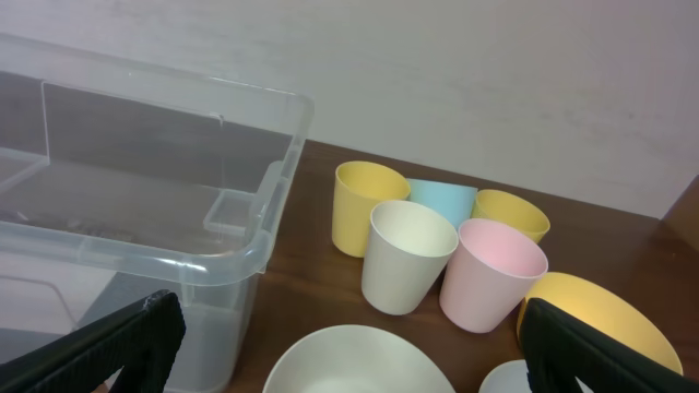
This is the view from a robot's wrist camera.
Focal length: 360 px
Input: gap between jaw tips and the yellow bowl at pixel (579, 296) in centimetres? Round it. Return JSON.
Output: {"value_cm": 34}
Input: If the hand keeps moving straight where it points, how far until the fingertips are level with the pink cup at pixel (486, 276) in centimetres? Round it. Return JSON.
Output: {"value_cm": 16}
Input: hmm, the pink cup at pixel (486, 276)... left of my hand or right? Return JSON.
Output: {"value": "right"}
